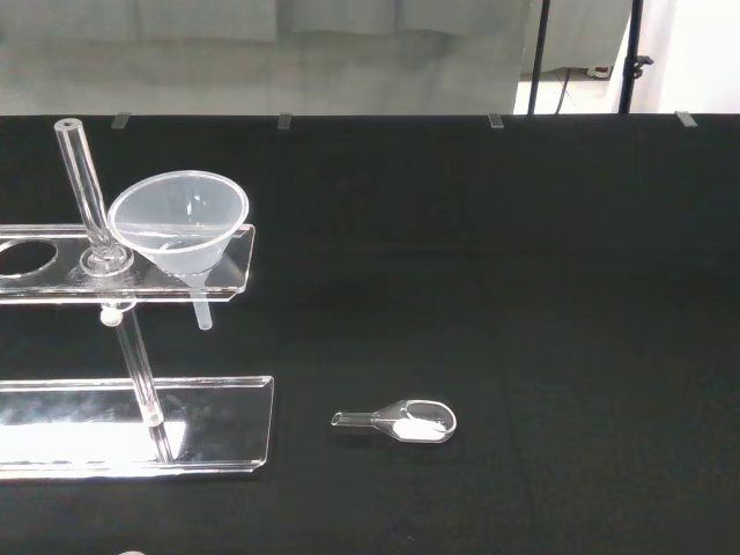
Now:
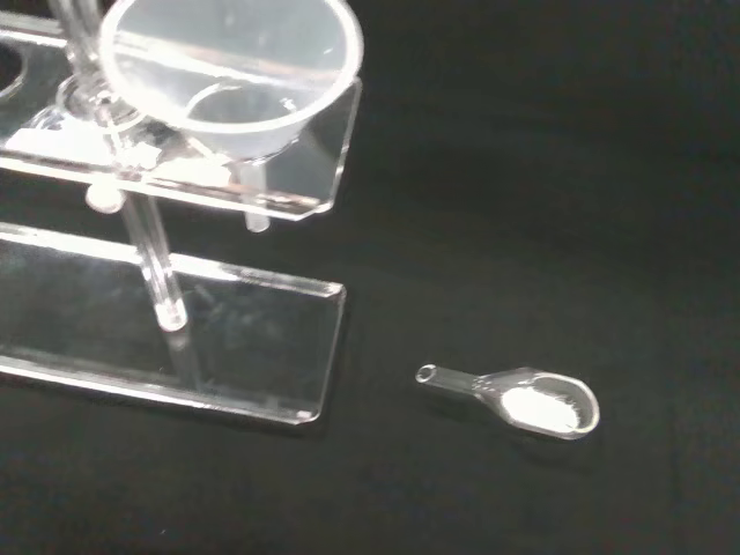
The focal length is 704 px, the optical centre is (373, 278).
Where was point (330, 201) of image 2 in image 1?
[244, 286]
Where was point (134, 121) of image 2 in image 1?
[126, 267]
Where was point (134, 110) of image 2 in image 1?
[126, 261]
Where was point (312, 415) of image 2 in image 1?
[261, 461]
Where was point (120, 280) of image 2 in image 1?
[112, 402]
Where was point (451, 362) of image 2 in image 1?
[354, 409]
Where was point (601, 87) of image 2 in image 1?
[435, 225]
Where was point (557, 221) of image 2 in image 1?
[416, 313]
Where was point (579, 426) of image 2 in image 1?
[445, 431]
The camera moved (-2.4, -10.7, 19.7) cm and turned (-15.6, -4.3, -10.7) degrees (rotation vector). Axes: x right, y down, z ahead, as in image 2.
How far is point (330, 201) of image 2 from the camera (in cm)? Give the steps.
Match in image 1: (244, 286)
Lens distortion: small
Corrected for the turn = (244, 286) rotated by (15.6, 4.3, 10.7) degrees = (313, 72)
Shift in y = 72 − 201 = -129 px
Pixels from centre = 72 − 278 = -206 px
Depth = (focal length × move down − pixels from centre × move ahead) ÷ shift = (704 × (-10.7) − (-206) × 19.7) ÷ (-129) = (-7532.8 − (-4058.2)) ÷ (-129) = -3474.6 ÷ (-129) = 26.9 cm
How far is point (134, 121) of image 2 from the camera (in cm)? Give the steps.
Match in image 1: (126, 267)
Lens distortion: small
Corrected for the turn = (126, 267) rotated by (15.6, 4.3, 10.7) degrees = (198, 30)
Shift in y = 30 − 121 = -91 px
Pixels from centre = 30 − 278 = -248 px
Depth = (focal length × move down − pixels from centre × move ahead) ÷ shift = (704 × (-10.7) − (-248) × 19.7) ÷ (-91) = (-7532.8 − (-4885.6)) ÷ (-91) = -2647.2 ÷ (-91) = 29.1 cm
